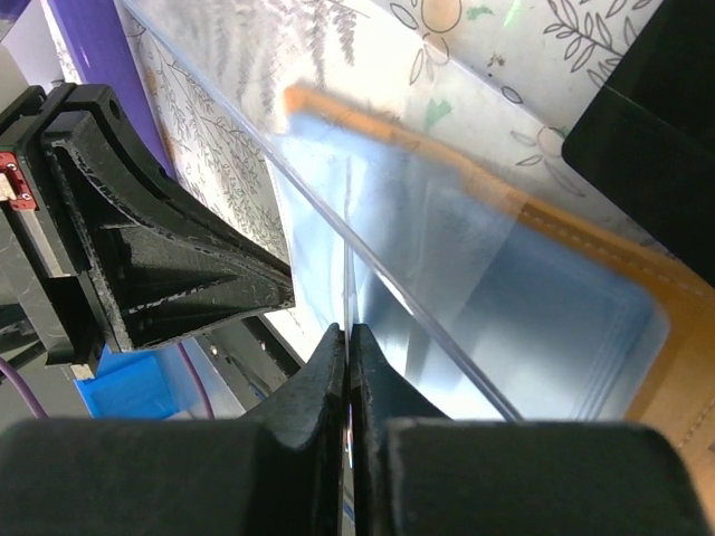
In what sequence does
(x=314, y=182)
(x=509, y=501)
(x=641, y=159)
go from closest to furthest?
(x=509, y=501) → (x=641, y=159) → (x=314, y=182)

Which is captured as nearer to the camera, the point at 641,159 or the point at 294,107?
the point at 641,159

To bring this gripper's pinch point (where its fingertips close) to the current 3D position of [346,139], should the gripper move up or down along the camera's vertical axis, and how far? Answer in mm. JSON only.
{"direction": "up", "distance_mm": 64}

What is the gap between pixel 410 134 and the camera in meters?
0.142

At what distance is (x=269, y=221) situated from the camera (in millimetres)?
242

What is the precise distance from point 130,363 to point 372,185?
0.687m

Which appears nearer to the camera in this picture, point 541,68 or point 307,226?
point 541,68

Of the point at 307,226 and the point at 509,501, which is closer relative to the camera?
the point at 509,501

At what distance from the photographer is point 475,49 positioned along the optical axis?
0.115 m

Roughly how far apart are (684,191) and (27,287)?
193 mm

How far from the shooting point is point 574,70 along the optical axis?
9.9cm

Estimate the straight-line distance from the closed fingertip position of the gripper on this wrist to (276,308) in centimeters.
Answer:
8.6

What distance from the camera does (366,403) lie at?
0.282 ft

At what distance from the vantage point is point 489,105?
118 millimetres

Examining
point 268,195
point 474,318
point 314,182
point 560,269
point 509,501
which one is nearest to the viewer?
point 509,501

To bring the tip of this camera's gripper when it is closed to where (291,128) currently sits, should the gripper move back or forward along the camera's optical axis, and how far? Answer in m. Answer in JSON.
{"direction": "forward", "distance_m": 0.040}

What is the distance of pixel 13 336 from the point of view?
15.84 inches

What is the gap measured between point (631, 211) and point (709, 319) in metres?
0.026

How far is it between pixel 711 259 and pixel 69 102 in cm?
19.5

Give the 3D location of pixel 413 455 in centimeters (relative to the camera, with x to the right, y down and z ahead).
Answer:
(0.4, 1.3, 3.2)

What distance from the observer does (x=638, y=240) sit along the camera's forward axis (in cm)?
10.1

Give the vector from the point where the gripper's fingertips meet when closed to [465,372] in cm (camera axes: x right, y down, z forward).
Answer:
(3.7, 1.4, 0.7)

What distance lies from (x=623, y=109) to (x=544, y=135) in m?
0.020

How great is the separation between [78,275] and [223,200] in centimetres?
12.2

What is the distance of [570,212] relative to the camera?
0.365 ft

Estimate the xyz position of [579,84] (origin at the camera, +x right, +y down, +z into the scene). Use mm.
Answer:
(45, -38, 99)

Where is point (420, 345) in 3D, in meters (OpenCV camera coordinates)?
(0.022, 0.027, 0.170)
